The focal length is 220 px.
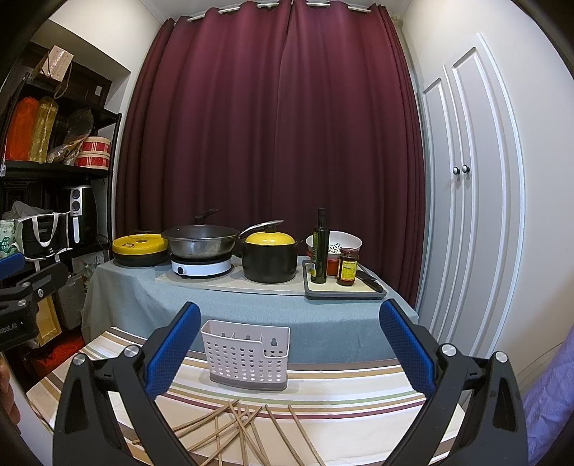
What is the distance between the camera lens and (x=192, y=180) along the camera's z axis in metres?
1.098

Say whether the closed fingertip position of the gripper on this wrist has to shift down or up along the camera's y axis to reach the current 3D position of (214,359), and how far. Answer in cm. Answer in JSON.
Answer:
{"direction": "down", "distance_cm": 21.8}

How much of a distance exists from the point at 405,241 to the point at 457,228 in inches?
10.51

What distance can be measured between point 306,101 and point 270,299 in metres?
0.945

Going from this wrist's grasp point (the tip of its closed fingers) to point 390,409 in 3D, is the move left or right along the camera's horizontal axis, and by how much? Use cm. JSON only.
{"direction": "right", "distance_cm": 21.5}

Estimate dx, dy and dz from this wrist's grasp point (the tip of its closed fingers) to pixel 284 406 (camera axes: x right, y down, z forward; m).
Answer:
(-0.011, 0.305, 0.238)

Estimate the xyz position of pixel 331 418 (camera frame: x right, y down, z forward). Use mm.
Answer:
(85, 351, 330)

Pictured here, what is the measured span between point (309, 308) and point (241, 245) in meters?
0.340

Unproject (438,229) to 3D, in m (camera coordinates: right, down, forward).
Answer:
(0.740, -0.069, 0.907)

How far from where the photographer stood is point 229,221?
1.129m

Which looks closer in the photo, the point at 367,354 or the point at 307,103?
the point at 367,354

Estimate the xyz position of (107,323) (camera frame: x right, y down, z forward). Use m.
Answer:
(-0.746, 0.329, 0.631)

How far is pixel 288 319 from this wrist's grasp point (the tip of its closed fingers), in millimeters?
532

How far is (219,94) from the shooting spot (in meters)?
1.002

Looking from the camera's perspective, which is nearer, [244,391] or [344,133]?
[244,391]

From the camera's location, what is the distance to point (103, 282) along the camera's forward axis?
65.5 centimetres

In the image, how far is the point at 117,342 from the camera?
0.471 metres

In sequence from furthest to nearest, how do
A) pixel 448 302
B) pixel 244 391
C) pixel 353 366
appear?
pixel 448 302 > pixel 353 366 > pixel 244 391

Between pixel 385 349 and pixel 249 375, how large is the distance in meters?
0.453

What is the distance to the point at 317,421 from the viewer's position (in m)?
0.326

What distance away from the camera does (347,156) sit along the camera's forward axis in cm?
102.1

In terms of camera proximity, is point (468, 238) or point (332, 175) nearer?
point (468, 238)

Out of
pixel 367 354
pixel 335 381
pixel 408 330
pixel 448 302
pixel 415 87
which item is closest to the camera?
pixel 408 330

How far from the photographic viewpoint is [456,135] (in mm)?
684

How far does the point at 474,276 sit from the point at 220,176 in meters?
1.281

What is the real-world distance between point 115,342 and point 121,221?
0.845m

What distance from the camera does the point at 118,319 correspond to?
25.23 inches
